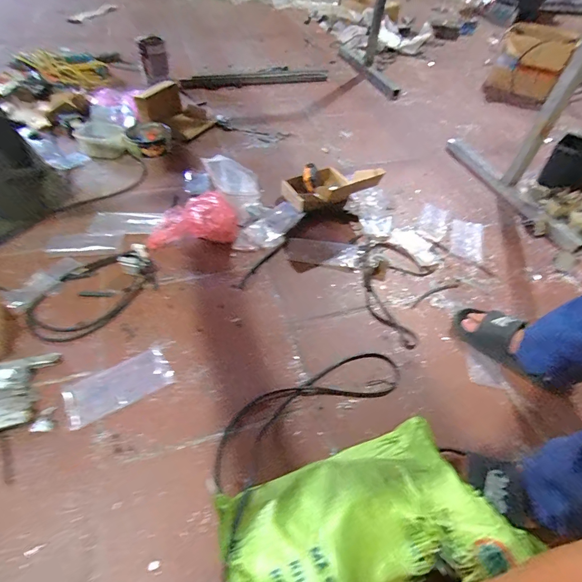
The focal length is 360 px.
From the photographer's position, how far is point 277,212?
1082 millimetres

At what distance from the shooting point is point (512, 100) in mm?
1705

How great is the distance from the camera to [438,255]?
1015 millimetres

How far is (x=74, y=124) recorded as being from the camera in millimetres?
1267

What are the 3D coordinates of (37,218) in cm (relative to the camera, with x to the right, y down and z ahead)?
(-68.8, -19.8, 97.9)

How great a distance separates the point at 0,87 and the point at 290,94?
1.16m

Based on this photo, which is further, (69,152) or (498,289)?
(69,152)

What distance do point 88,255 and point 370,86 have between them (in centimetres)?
160.5

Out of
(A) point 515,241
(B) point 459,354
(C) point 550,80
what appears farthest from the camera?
(C) point 550,80

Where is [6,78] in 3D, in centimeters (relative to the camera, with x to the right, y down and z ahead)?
(-108.5, -81.0, 137.8)

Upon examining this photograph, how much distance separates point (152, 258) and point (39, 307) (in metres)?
0.27

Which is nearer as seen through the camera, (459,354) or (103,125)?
(459,354)

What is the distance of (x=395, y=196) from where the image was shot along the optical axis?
3.819 ft

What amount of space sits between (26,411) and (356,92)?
72.81 inches

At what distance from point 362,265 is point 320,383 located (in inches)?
14.64

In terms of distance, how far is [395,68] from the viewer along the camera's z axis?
77.69 inches

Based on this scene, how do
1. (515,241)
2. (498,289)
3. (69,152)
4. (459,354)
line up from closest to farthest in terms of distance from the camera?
(459,354)
(498,289)
(515,241)
(69,152)

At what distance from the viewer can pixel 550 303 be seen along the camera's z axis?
0.94m

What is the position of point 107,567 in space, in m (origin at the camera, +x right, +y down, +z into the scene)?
(-0.273, 0.412, 0.533)

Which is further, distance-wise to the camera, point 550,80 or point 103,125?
point 550,80

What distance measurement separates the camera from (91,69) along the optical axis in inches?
61.03

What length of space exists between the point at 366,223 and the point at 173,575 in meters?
0.92

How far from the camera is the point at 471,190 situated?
122.3 cm
